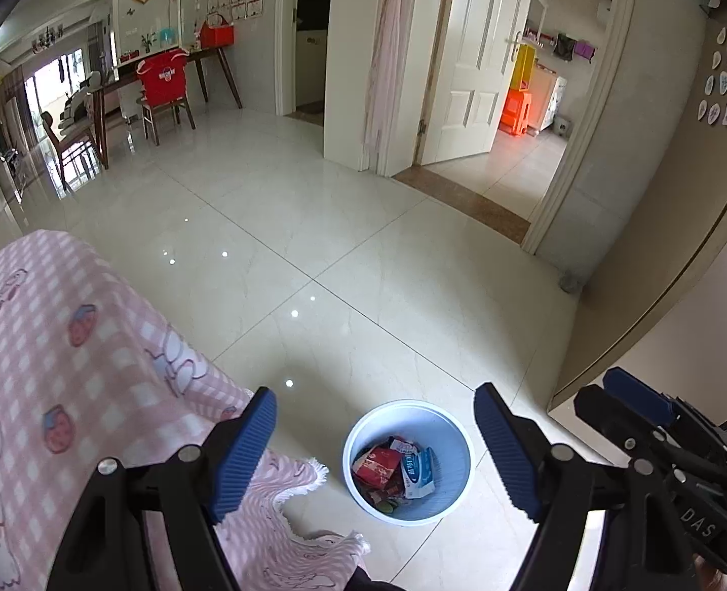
- quick q: the surface at column 420, row 201 farther from cam than the surface at column 540, row 412?
1) Yes 2) No
- 1
- Could you check if the surface at column 294, row 185 is closer to the camera than 29 inches?
1) No 2) Yes
- 1
- Quick check: how far is the surface at column 294, row 185 from the surface at column 543, row 481?
1) 134.3 inches 2) 92.3 inches 3) 195.3 inches 4) 63.4 inches
- 4
- Depth-wise, how much farther is the surface at column 599, row 249 than the surface at column 590, row 519?
1) 19.3 inches 2) 86.9 inches 3) 40.9 inches
- 1
- The surface at column 505, row 341 farther than the surface at column 543, row 481 by?
1) 57.0 inches 2) 22.8 inches 3) 36.1 inches
- 3
